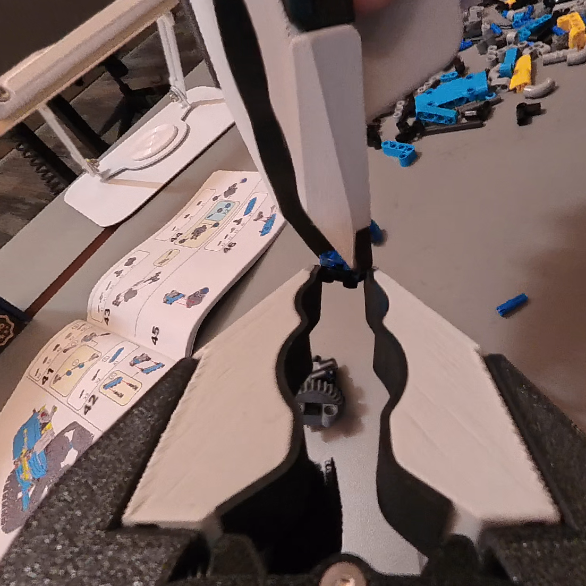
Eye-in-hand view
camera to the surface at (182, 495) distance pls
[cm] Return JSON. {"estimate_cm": 6.7}
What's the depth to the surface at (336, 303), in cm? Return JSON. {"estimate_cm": 26.4}
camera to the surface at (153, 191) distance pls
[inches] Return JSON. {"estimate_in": 18.3}
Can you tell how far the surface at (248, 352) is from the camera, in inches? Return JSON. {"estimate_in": 3.8}
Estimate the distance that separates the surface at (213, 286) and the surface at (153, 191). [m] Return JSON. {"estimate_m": 0.201}
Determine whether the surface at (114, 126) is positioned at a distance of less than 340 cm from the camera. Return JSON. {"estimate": true}
